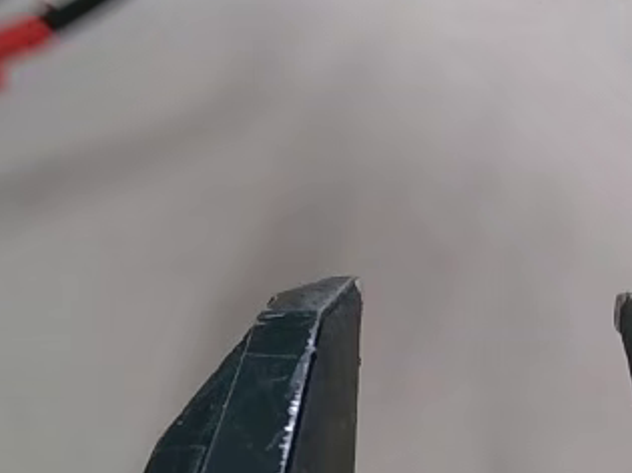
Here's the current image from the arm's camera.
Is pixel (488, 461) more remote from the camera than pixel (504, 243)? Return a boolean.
false
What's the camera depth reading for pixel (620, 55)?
30.3cm
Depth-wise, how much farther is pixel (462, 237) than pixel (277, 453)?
18.4cm
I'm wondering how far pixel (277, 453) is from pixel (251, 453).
0.2cm
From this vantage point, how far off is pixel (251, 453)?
6.6cm
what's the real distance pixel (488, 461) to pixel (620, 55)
18.2cm
